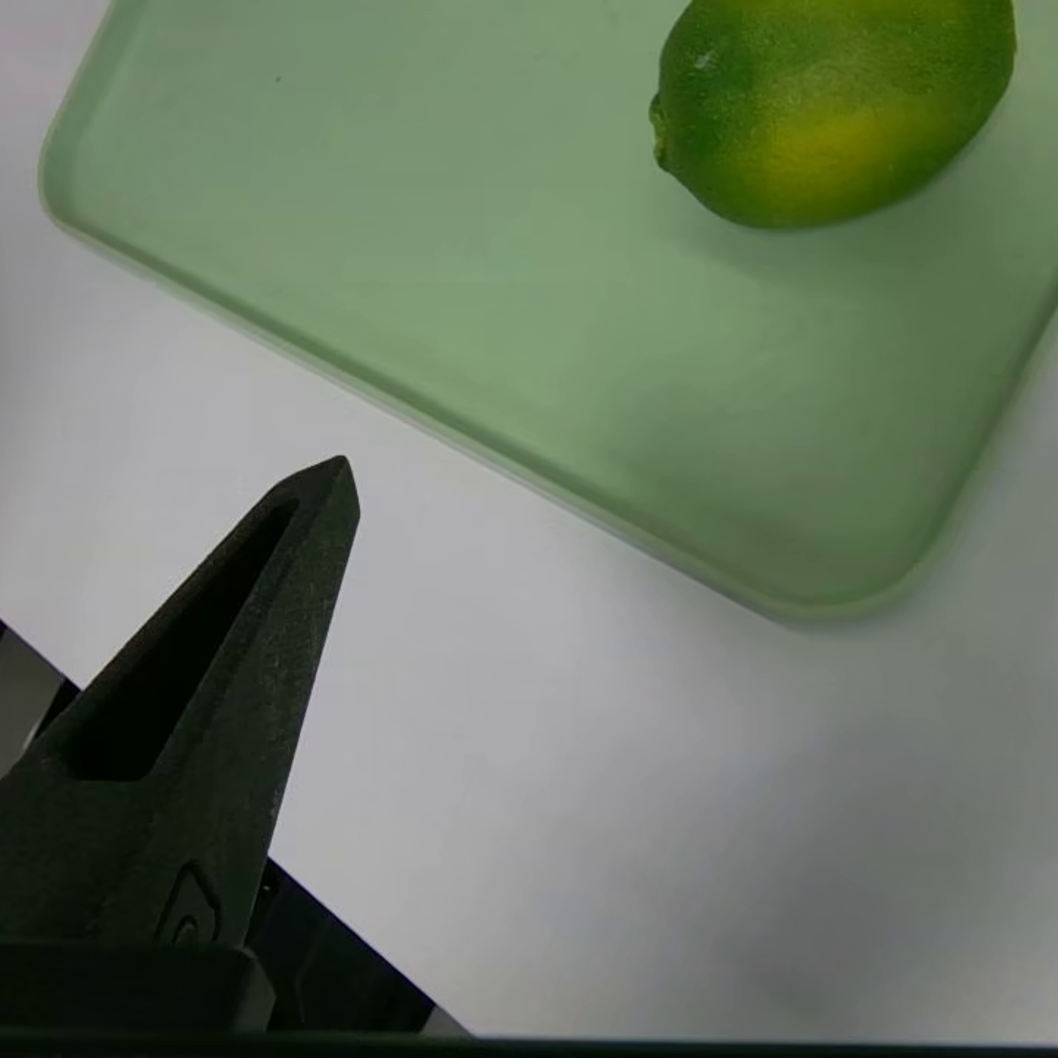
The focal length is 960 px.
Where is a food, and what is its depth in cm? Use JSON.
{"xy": [825, 97], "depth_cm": 20.8}
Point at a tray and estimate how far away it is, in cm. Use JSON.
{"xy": [362, 163], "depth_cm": 32.7}
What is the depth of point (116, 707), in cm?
8.0
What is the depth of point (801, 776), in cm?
24.2
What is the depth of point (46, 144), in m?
0.376
